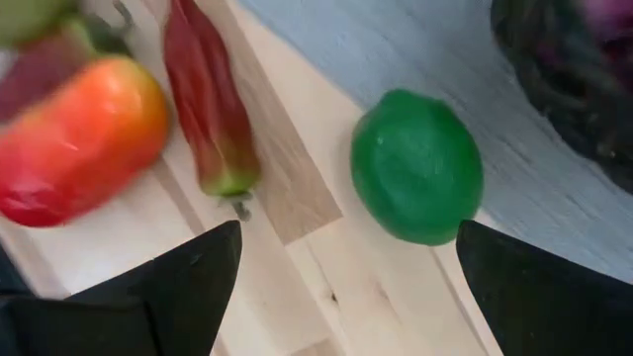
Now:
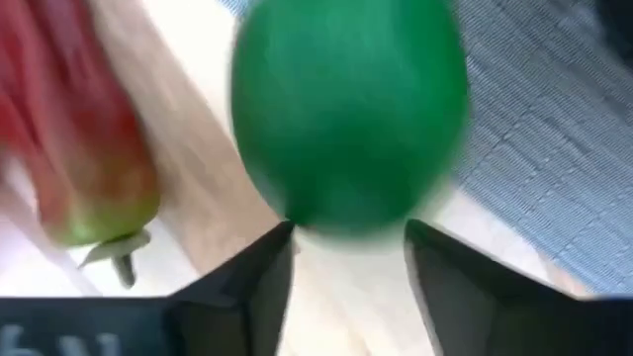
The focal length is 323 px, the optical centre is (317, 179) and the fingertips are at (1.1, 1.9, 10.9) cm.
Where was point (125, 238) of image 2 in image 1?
[238, 194]
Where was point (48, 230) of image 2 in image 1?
[203, 185]
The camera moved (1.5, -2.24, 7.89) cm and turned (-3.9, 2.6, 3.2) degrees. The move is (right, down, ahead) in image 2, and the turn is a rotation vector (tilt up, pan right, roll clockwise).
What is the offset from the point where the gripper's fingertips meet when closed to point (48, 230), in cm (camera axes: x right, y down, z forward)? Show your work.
Same point in image 1: (203, 185)
Lens distortion: small
With the camera's turn undone = (203, 185) rotated by (3.9, -2.6, -3.2) degrees = (186, 170)
Parallax in x = 186 − 48 = 138 px
Pixels from centre = 186 − 317 = -131 px
Depth = (focal length × move right − pixels from centre × move ahead) ÷ parallax = (323 × 1.5 − (-131) × 7.89) ÷ 138 = (484.5 − (-1033.59)) ÷ 138 = 1518.09 ÷ 138 = 11.0 cm
Right of the camera = (x − centre x) × depth ÷ focal length = (48 − 317) × 11.0 ÷ 323 = -9.2 cm
Down from the camera = (y − centre y) × depth ÷ focal length = (230 − 179) × 11.0 ÷ 323 = 1.7 cm
Offset = (right, down, depth) − fingertips = (-9.2, 1.7, 11.0) − (1.1, 1.9, 10.9) = (-10.3, -0.2, 0.1) cm
Between the fingers? no
